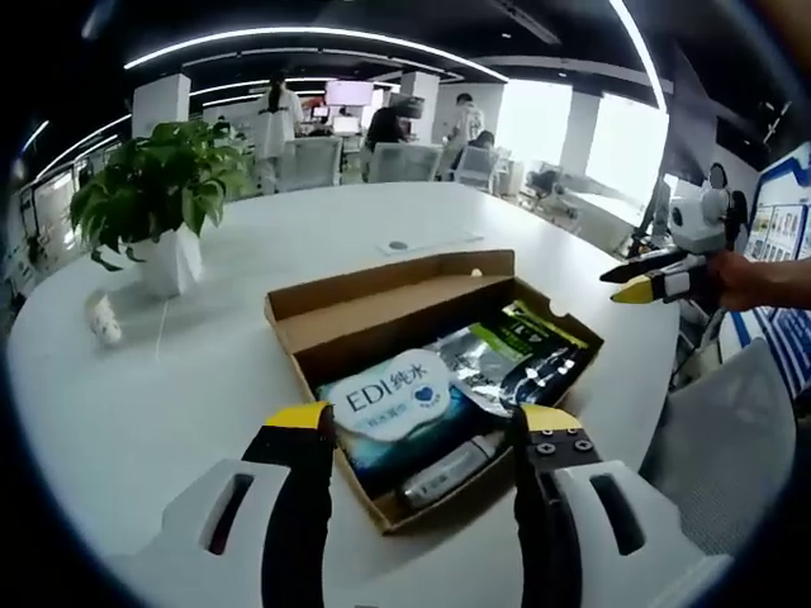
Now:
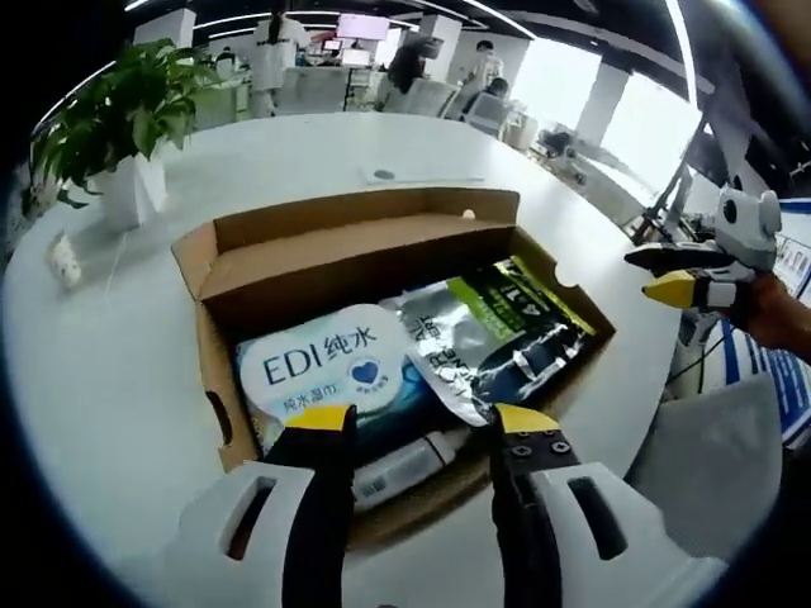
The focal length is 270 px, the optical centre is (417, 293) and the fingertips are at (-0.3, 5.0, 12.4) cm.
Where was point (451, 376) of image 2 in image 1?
[484, 391]
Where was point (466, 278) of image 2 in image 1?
[483, 322]
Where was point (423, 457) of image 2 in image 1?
[473, 455]
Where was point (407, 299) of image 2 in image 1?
[442, 343]
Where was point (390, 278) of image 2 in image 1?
[427, 329]
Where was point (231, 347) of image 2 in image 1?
[313, 390]
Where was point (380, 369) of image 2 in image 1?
[434, 390]
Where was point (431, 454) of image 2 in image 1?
[478, 451]
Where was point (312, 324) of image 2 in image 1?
[378, 367]
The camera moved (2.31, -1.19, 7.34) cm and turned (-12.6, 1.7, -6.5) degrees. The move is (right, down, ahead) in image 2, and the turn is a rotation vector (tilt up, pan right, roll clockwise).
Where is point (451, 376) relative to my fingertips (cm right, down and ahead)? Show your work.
In image 1: (484, 391)
Lens distortion: too large to triangulate
Estimated depth ≈ 16.5 cm
Right of the camera ≈ 2.2 cm
Down from the camera ≈ 5.3 cm
From the fingertips = (right, down, depth) − fingertips = (2.2, 5.3, 16.5) − (-0.3, 5.0, 12.4) = (2.5, 0.3, 4.1) cm
Between the fingers? no
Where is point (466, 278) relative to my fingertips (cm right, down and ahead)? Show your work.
In image 1: (483, 322)
Lens distortion: small
With the camera's turn undone = (483, 322) rotated by (12.6, -1.7, 6.5) degrees = (474, 269)
Parallax in y = 269 − 278 = -9 px, too small to triangulate
Estimated depth ≈ 23.8 cm
Right of the camera ≈ 4.5 cm
Down from the camera ≈ -1.4 cm
From the fingertips = (right, down, depth) − fingertips = (4.5, -1.4, 23.8) − (-0.3, 5.0, 12.4) = (4.8, -6.4, 11.4) cm
Between the fingers? no
